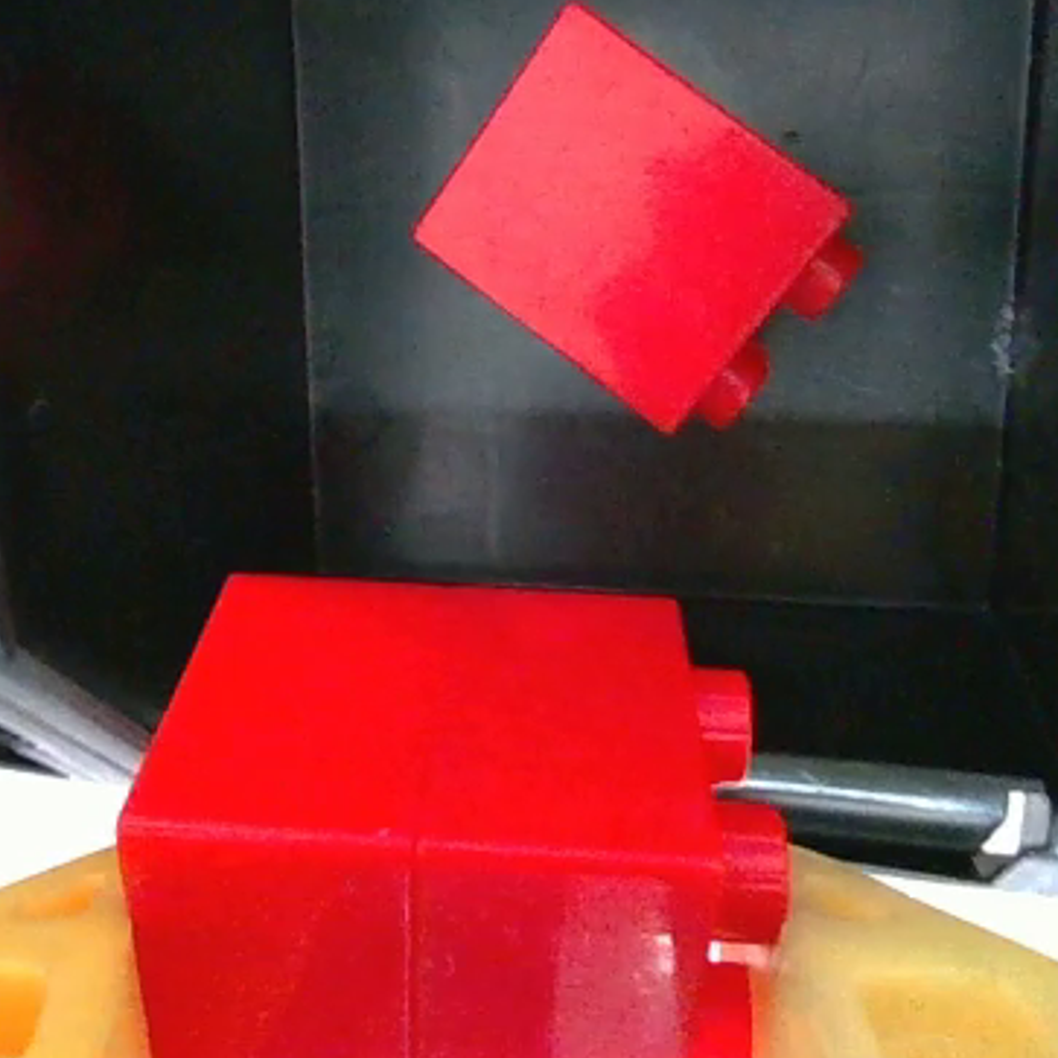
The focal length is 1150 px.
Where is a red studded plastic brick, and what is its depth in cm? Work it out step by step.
Location: (444, 855)
Endpoints: (116, 847), (785, 898)
Size in pixels = sqrt((785 - 116)^2 + (898 - 847)^2) = 671 px
Physical size ≈ 4.3 cm
Distance from the camera = focal length * physical size / size in pixels = 1150 * 4.3 / 671 = 7.4 cm
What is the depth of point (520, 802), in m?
0.075
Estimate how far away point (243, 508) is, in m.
0.154
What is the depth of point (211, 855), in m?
0.072
